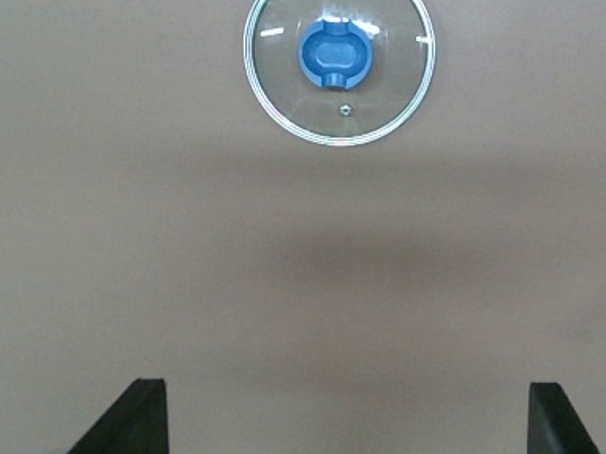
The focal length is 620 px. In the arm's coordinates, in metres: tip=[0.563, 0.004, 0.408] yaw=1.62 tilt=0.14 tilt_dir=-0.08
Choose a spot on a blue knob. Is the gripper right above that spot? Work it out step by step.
Blue knob: at (333, 51)
Spot straight below the gripper: (385, 127)
Gap right in the image: about -0.042 m
Gap up in the image: about 0.072 m
Image right, in the arm's axes = (cos(yaw), sin(yaw)) = (cos(1.62), sin(1.62)) = (-0.049, 0.999)
Image up, in the arm's axes = (-sin(yaw), cos(yaw)) = (-0.999, -0.049)
Move = gap right * image right + gap up * image up = -0.042 * (-0.049, 0.999) + 0.072 * (-0.999, -0.049) = (-0.070, -0.045) m
Goal = tip + move = (0.563, 0.004) + (-0.070, -0.045) = (0.493, -0.041) m
Length of the move = sqrt((-0.070)^2 + (-0.045)^2) = 0.083 m
Lined up (within 0.02 m)? 0.083 >= 0.02, so no
